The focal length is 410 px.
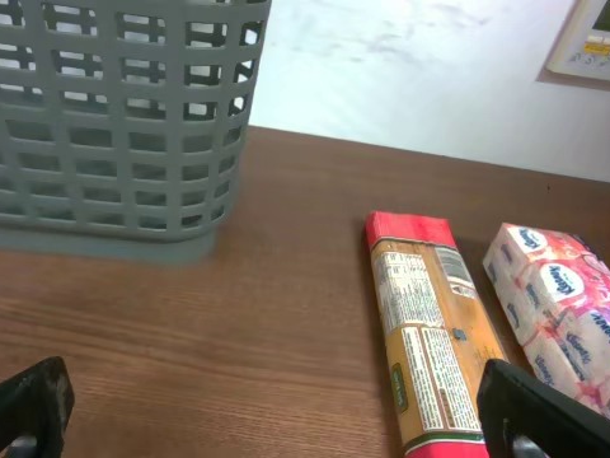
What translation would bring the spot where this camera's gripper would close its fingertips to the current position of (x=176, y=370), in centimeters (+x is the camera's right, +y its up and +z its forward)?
(-7.8, -5.9, 17.1)

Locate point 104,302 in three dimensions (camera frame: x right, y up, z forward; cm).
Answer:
(-15.1, -5.5, 29.9)

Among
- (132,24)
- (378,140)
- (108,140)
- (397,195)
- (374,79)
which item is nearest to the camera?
(132,24)

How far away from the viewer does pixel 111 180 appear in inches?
10.59

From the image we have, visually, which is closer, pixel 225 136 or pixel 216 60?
pixel 216 60

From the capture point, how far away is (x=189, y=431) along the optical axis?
0.236 m

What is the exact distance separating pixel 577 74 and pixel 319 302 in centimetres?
48.3

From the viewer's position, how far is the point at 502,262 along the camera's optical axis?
381 millimetres

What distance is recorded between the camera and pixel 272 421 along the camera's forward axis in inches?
9.90

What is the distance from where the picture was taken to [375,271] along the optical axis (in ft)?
1.175

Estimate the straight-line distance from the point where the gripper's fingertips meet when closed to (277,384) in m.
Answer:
0.191

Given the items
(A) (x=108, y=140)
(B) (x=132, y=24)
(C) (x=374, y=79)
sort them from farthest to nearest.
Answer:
(C) (x=374, y=79) → (A) (x=108, y=140) → (B) (x=132, y=24)

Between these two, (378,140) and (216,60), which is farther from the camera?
(378,140)

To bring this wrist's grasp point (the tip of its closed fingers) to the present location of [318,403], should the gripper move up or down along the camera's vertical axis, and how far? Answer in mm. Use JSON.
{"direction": "down", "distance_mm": 79}

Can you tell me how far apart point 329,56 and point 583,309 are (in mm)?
412

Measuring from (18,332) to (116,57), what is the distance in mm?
194

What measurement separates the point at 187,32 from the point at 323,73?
368 mm

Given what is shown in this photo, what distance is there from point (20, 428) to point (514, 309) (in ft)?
1.193

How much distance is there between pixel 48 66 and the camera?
0.216 m

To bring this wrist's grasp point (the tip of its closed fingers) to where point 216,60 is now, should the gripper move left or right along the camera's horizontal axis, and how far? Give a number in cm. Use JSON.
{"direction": "left", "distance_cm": 4.4}

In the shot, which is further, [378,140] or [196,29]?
[378,140]

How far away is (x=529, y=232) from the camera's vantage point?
0.376 m

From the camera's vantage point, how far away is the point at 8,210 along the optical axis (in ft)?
0.941

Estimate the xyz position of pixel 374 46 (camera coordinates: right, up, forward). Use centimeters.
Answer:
(8.9, 23.7, 54.1)

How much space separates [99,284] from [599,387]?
13.87 inches

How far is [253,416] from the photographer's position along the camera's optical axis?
0.826ft

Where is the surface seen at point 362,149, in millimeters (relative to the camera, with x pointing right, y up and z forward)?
(82, 114, 597)
